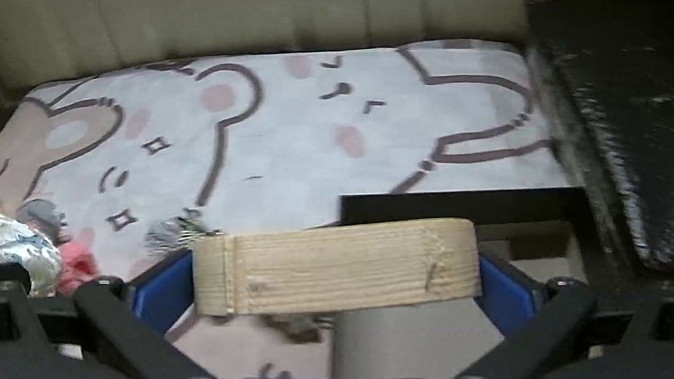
Question: Width across the wood block, please. A rough figure will do.
Answer: About 2 centimetres.

Question: Estimate the distance from the camera to the wood block. A rough figure will do.
Answer: About 11 centimetres.

